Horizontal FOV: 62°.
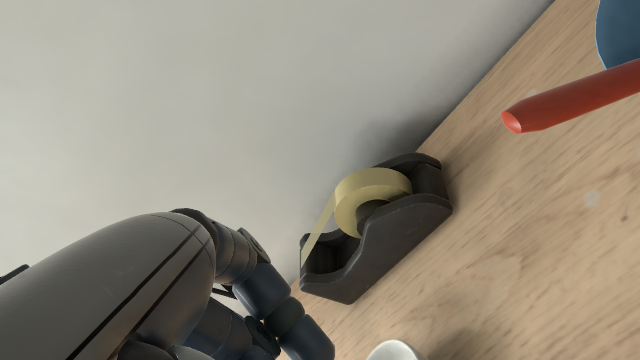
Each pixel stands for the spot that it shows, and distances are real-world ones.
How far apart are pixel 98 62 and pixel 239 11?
12.2 centimetres

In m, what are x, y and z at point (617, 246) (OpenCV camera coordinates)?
(0.151, 0.034, 0.269)

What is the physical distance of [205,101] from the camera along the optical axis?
441 mm

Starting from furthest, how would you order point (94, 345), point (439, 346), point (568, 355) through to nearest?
point (439, 346)
point (568, 355)
point (94, 345)

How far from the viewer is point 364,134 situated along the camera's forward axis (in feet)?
1.542

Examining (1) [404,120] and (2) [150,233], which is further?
(1) [404,120]

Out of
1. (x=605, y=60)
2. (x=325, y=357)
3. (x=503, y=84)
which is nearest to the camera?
(x=325, y=357)

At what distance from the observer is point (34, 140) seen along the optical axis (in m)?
0.467

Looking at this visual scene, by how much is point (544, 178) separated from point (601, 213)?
5.0 cm

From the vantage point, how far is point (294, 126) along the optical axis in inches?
18.18

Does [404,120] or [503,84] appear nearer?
[503,84]

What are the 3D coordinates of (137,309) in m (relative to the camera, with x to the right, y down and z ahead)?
(-0.029, 0.021, 0.085)

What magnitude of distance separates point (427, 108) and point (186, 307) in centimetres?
38.0

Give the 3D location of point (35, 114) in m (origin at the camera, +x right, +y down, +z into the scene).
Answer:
(-0.241, -0.055, 0.447)

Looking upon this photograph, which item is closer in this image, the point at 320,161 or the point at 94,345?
the point at 94,345

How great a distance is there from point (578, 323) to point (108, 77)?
37.2 centimetres

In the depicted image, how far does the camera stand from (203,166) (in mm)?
493

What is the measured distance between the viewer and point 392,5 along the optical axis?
0.384 metres

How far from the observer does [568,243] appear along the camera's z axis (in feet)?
0.971

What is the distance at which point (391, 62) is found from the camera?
1.372 feet

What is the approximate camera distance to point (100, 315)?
78mm

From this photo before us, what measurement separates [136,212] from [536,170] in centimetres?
38.3

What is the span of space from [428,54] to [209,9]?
0.558ft
